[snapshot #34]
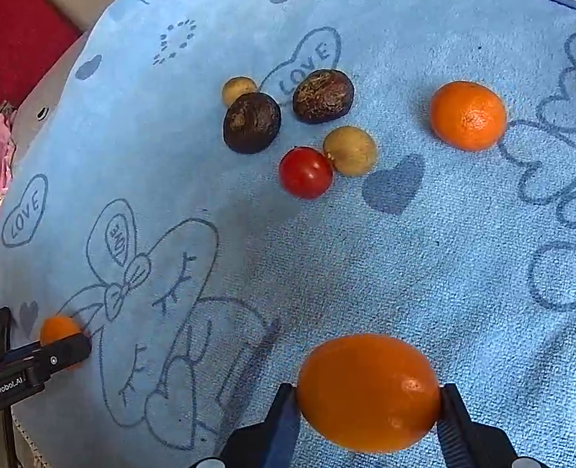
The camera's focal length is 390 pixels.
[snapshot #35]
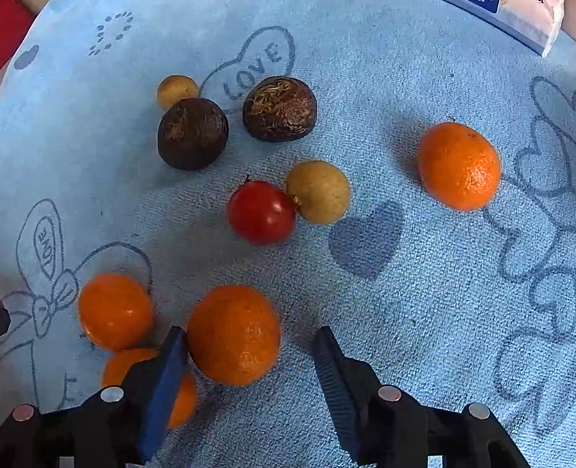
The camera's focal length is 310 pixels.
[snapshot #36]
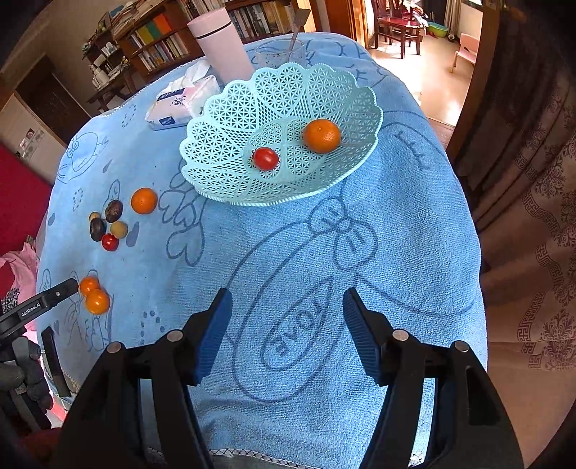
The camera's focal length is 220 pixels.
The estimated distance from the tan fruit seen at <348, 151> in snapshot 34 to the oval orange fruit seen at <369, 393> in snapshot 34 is 13 centimetres.
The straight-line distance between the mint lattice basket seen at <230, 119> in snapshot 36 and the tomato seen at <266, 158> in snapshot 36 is 10 centimetres.
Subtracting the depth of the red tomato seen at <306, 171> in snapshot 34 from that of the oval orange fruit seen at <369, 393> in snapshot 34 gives -10 centimetres.
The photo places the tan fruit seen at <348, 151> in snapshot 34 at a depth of 20 centimetres.
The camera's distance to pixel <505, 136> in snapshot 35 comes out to 13 centimetres.
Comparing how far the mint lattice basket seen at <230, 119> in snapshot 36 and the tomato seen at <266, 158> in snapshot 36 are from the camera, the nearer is the tomato.
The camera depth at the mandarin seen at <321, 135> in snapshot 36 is 21 centimetres.
